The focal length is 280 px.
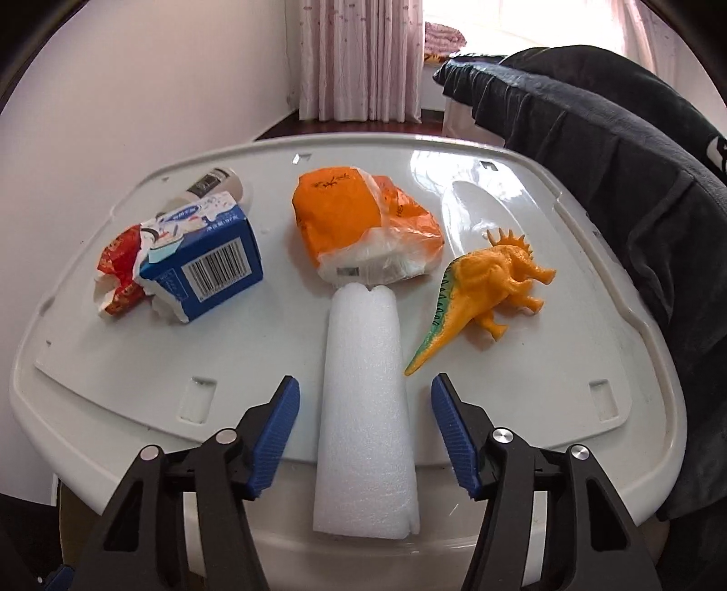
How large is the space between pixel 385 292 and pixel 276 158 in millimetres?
275

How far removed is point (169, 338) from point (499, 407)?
19.1 centimetres

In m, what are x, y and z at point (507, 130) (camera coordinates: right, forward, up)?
(0.278, 0.412, 0.368)

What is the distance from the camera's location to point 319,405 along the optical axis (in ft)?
0.398

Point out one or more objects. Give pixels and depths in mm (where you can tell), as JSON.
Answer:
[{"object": "barcode", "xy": [205, 268], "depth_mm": 137}, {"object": "crumpled orange-and-clear plastic bag", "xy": [364, 227]}, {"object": "crumpled red-and-white wrapper", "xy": [118, 272]}, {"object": "white plastic lid", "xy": [136, 363], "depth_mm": 130}, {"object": "long white foam roll", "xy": [364, 409], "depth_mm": 99}, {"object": "dark label", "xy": [209, 186], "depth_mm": 189}]

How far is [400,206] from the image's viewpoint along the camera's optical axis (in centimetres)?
15.4

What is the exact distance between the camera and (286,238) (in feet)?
0.648

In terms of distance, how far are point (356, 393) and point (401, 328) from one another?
0.056 m

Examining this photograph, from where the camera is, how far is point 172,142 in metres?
0.609

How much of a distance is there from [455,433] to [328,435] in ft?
0.148

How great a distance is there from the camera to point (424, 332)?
147mm

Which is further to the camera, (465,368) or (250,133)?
(250,133)

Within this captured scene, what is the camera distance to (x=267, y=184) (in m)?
0.256

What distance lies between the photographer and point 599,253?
183 millimetres

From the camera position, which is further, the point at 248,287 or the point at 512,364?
the point at 248,287

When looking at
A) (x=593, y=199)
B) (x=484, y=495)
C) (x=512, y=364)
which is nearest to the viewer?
(x=484, y=495)

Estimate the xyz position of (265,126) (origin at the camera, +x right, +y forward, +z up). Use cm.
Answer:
(-56.6, 121.5, 105.3)

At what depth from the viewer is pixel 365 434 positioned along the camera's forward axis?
0.093m
